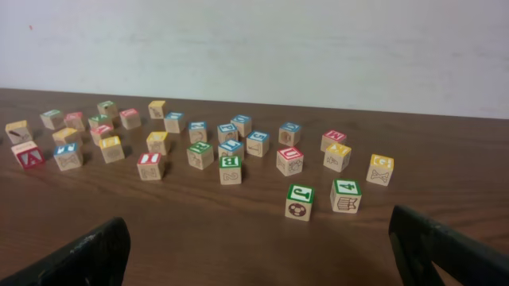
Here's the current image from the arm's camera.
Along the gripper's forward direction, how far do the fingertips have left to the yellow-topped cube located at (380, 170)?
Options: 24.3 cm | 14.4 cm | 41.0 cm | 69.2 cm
24.3 cm
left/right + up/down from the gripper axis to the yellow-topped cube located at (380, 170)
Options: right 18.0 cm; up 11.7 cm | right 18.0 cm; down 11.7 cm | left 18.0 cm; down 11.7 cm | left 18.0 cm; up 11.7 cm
right 18.0 cm; down 11.7 cm
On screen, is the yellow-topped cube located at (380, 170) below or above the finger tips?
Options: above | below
above
